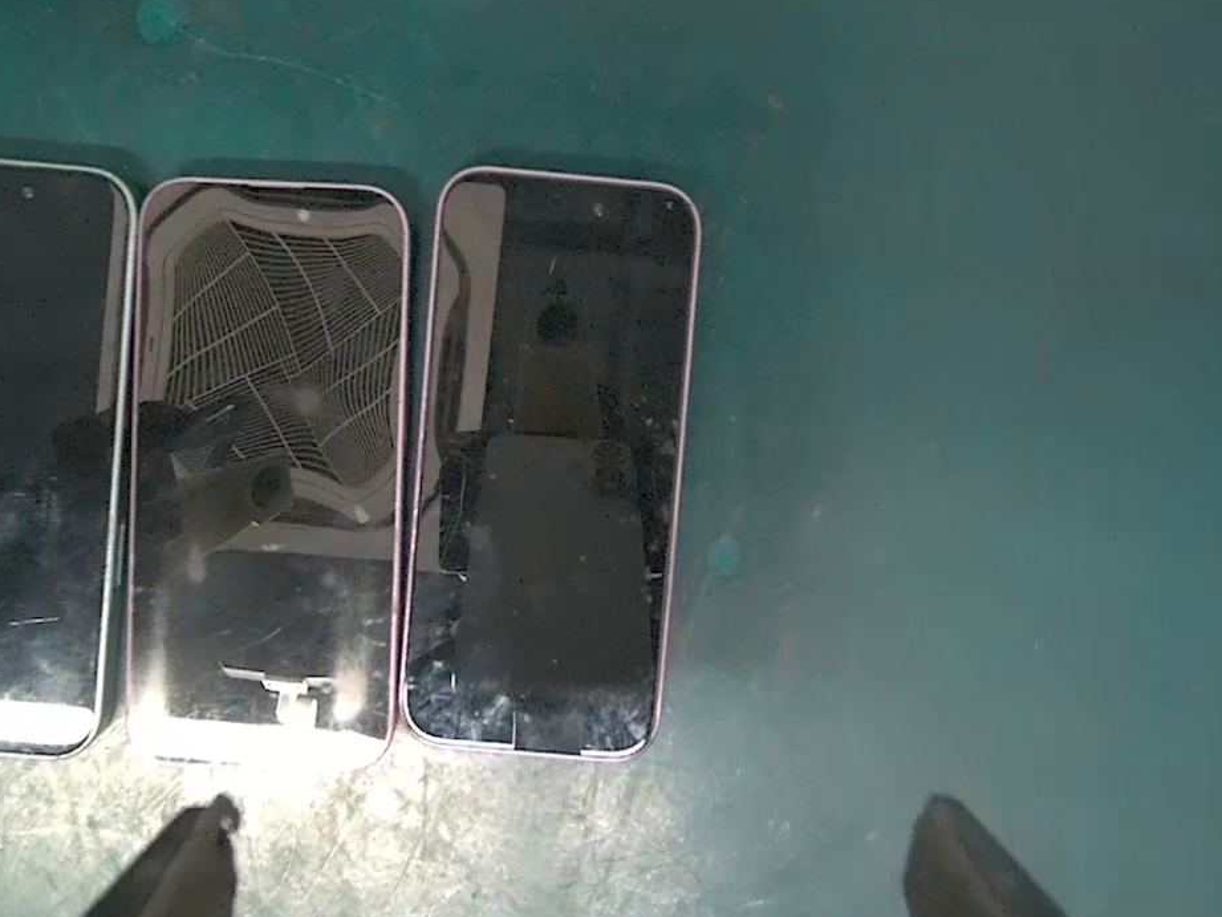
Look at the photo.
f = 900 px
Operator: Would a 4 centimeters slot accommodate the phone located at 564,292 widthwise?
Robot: no
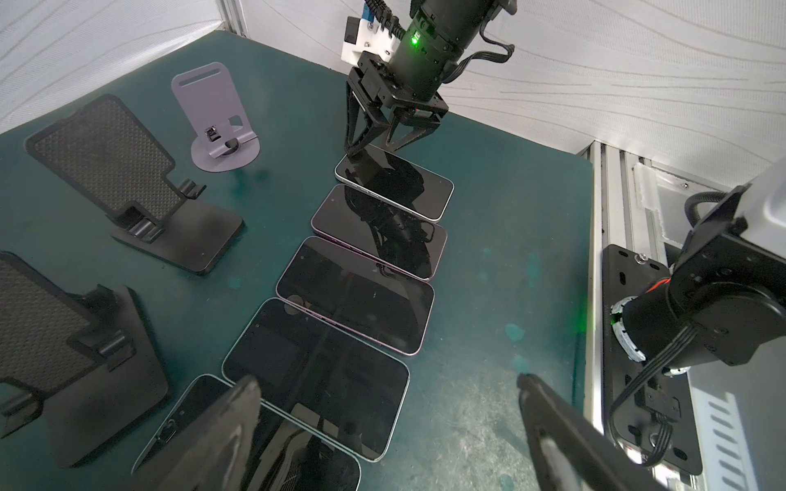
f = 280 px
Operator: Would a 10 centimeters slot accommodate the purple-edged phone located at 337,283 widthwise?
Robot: yes
